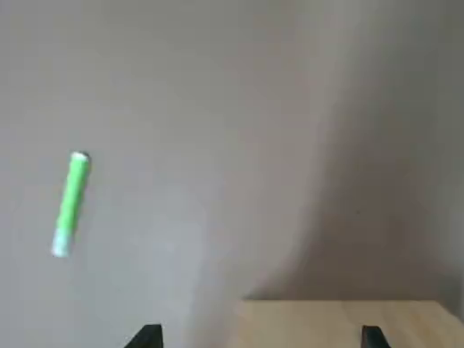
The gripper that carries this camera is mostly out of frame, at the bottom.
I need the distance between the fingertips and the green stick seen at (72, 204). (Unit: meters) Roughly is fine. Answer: ~0.36 m
